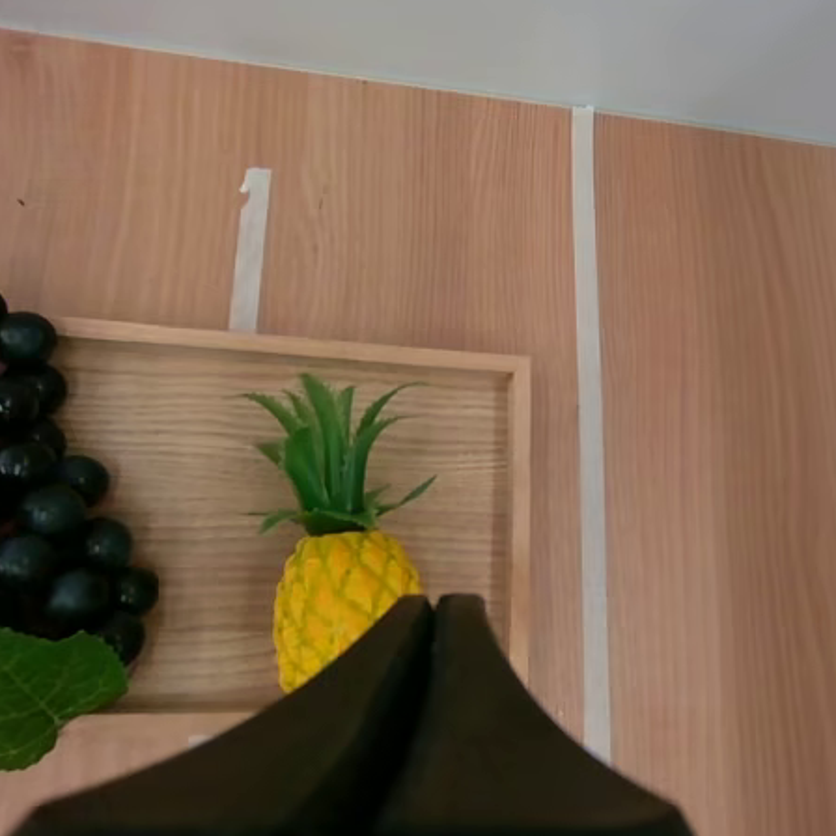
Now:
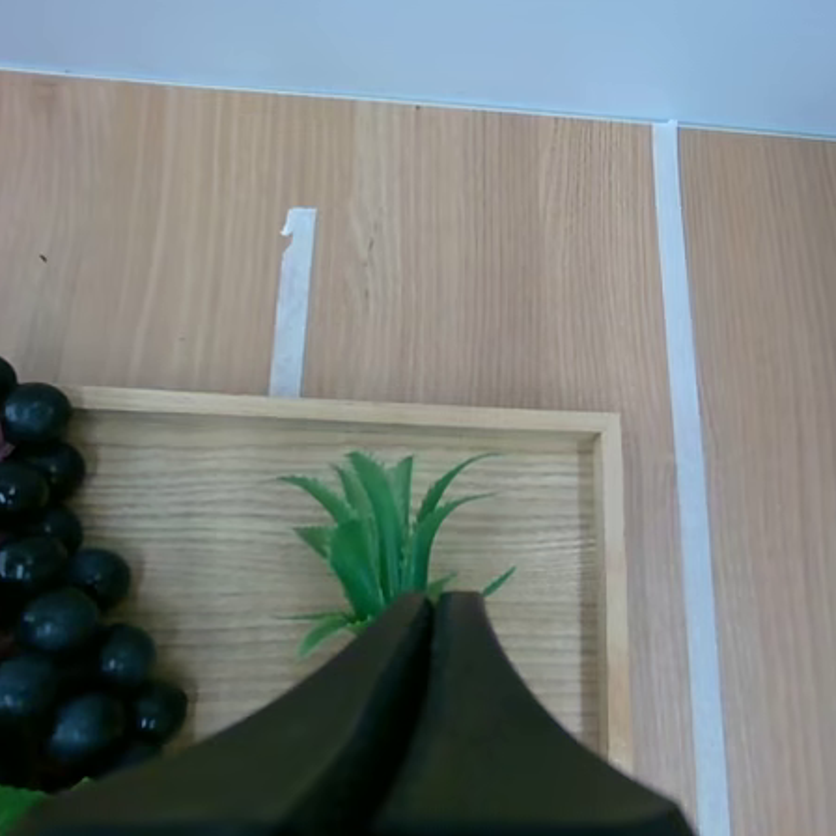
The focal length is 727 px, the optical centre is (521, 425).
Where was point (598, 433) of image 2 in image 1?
[511, 373]
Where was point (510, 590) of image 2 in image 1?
[434, 501]
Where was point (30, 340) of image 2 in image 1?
[12, 275]
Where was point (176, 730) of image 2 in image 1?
[150, 607]
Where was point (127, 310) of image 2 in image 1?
[100, 253]
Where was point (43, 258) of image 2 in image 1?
[21, 202]
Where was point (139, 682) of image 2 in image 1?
[119, 565]
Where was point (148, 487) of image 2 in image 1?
[122, 407]
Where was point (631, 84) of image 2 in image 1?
[553, 73]
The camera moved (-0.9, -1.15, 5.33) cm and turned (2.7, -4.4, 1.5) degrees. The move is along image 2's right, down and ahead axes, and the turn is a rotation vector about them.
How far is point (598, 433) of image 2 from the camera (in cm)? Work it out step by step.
Match in image 1: (511, 373)
Lens distortion: small
Without the rotation = (511, 373) rotated by (-2.7, 4.4, -1.5) degrees = (566, 407)
Disparity in x = 566 - 598 = -32 px
Pixels from centre = 566 - 521 = 45 px
Depth = (focal length * move right - pixels from centre * move ahead) / disparity = (727 * (-0.9) - 45 * 5.33) / (-32) = (-654.3 - 239.85) / (-32) = -894.15 / (-32) = 27.9 cm
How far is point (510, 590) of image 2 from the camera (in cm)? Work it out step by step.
Match in image 1: (434, 501)
Lens distortion: small
Without the rotation = (434, 501) rotated by (-2.7, 4.4, -1.5) degrees = (492, 537)
Disparity in y = 537 - 590 = -53 px
Pixels from centre = 537 - 425 = 112 px
Depth = (focal length * move down - pixels from centre * move ahead) / disparity = (727 * (-1.15) - 112 * 5.33) / (-53) = (-836.05 - 596.96) / (-53) = -1433.01 / (-53) = 27.0 cm
